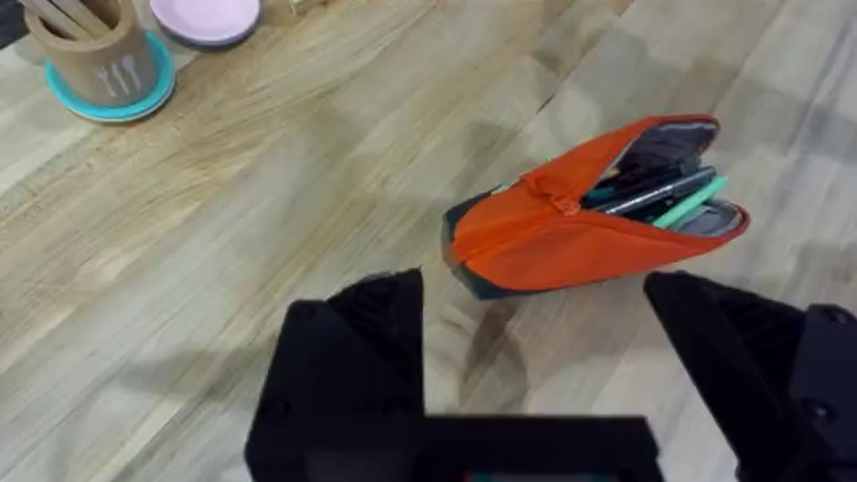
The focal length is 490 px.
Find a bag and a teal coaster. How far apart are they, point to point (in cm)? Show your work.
Bag: pixel (533, 245), depth: about 32.0 cm
Teal coaster: pixel (105, 114), depth: about 33.4 cm
Gap in the image plane: about 30.4 cm
Depth gap = 33.4 - 32.0 = 1.4 cm
Straight-line distance = sqrt(gap in the image plane^2 + depth gap^2) = sqrt(30.4^2 + 1.4^2) = 30.4 cm
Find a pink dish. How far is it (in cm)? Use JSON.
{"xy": [212, 22], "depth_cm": 37.9}
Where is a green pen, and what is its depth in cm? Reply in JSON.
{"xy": [703, 194], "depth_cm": 39.6}
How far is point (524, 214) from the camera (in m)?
0.315
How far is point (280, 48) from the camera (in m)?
0.399
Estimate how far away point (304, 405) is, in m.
0.107
